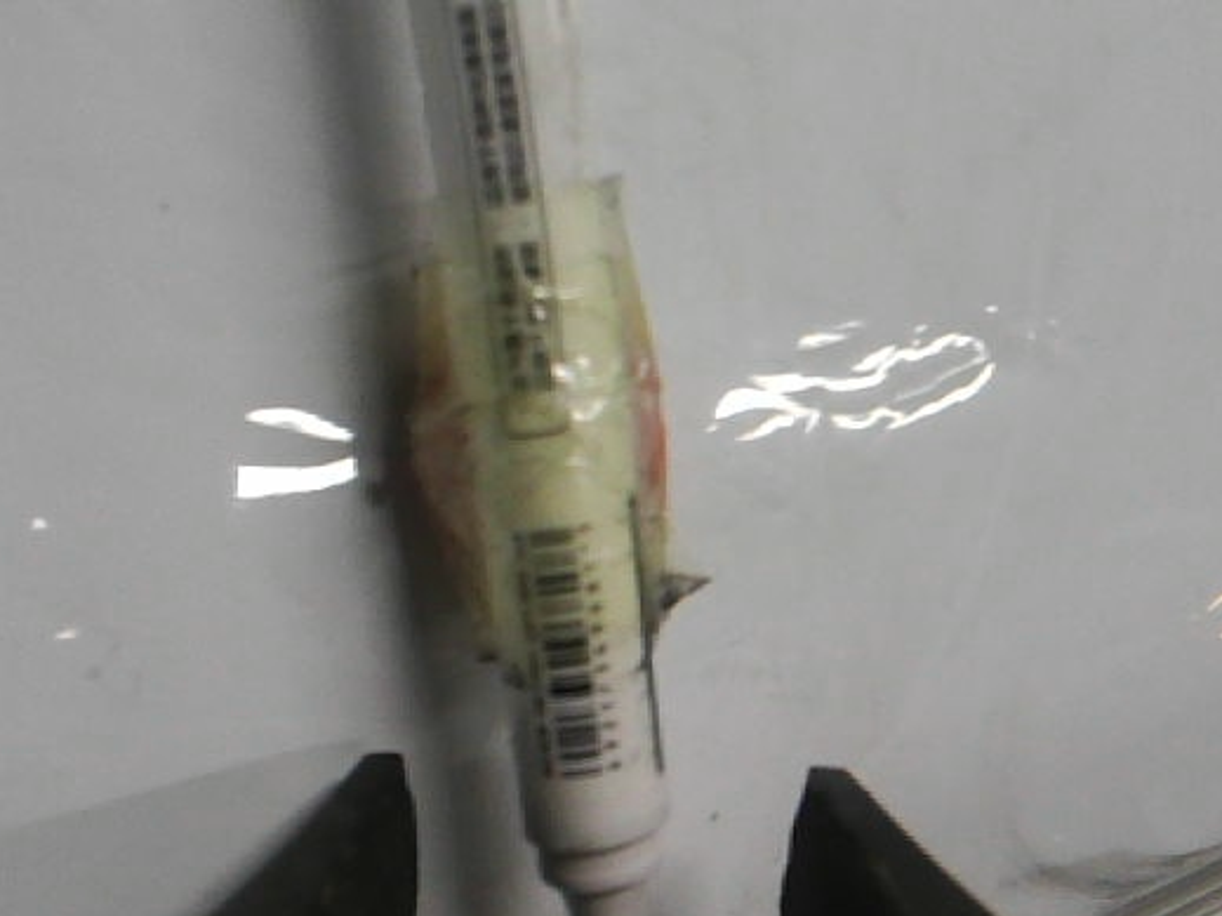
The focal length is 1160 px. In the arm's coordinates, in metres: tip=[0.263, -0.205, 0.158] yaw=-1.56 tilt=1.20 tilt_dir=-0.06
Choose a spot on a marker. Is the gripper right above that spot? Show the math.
Marker: pixel (538, 417)
Going straight down, the gripper lands at: (600, 848)
Gap right in the picture ~ -0.014 m
Gap up in the picture ~ 0.024 m
Picture right, in the arm's axes = (cos(yaw), sin(yaw)) = (cos(-1.56), sin(-1.56)) = (0.011, -1.000)
Picture up, in the arm's axes = (-sin(yaw), cos(yaw)) = (1.000, 0.011)
Move = gap right * picture right + gap up * picture up = -0.014 * (0.011, -1.000) + 0.024 * (1.000, 0.011) = (0.024, 0.014) m
Target = tip + move = (0.263, -0.205) + (0.024, 0.014) = (0.287, -0.191) m
Distance to move = sqrt(0.024**2 + 0.014**2) = 0.028 m
Lined up (within 0.02 m)? 0.028 >= 0.02, so no
